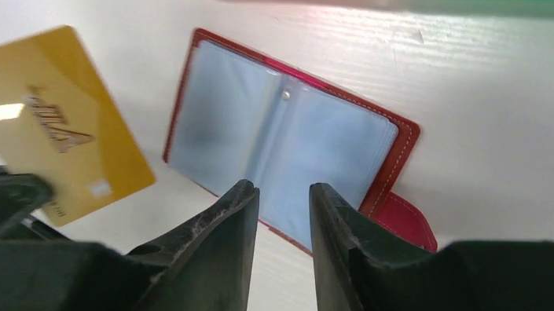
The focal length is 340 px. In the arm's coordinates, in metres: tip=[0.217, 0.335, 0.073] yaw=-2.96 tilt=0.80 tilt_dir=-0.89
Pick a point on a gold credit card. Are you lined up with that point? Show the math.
Gold credit card: pixel (34, 101)
Going straight down, the gripper lands at: (324, 163)
Error right in the picture ≈ -0.099 m
Error up in the picture ≈ 0.037 m
Picture right, in the arm's axes = (cos(yaw), sin(yaw)) = (cos(-2.96), sin(-2.96)) = (-0.984, -0.181)
Picture up, in the arm's axes = (-sin(yaw), cos(yaw)) = (0.181, -0.984)
Move = error right * picture right + error up * picture up = -0.099 * (-0.984, -0.181) + 0.037 * (0.181, -0.984) = (0.104, -0.018) m
Target = tip + move = (0.217, 0.335) + (0.104, -0.018) = (0.321, 0.317) m
Distance to move = sqrt(0.104^2 + (-0.018)^2) = 0.106 m
Lined up (within 0.02 m)? 0.106 >= 0.02, so no
